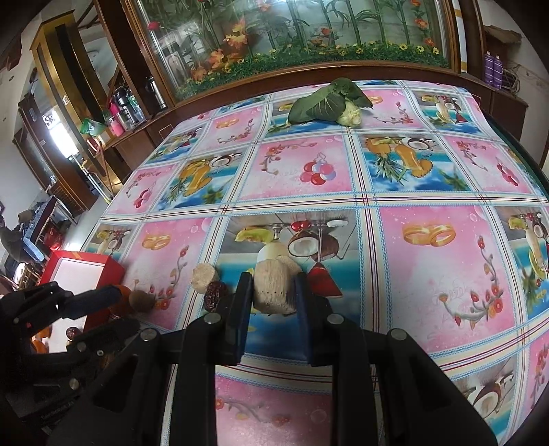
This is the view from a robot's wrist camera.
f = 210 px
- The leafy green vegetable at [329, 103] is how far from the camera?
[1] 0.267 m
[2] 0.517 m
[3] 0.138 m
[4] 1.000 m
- [1] 0.267 m
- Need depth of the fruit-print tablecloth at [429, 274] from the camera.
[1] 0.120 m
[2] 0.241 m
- [1] 0.120 m
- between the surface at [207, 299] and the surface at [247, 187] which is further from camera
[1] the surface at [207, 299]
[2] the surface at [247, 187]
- [2] the surface at [247, 187]
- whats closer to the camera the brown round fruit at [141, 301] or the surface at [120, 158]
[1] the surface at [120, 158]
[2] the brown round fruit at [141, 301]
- [2] the brown round fruit at [141, 301]
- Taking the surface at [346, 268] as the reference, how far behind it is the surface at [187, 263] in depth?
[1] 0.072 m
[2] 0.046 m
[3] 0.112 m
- [2] 0.046 m
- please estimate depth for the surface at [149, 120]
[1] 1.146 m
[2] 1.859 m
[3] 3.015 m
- [1] 1.146 m
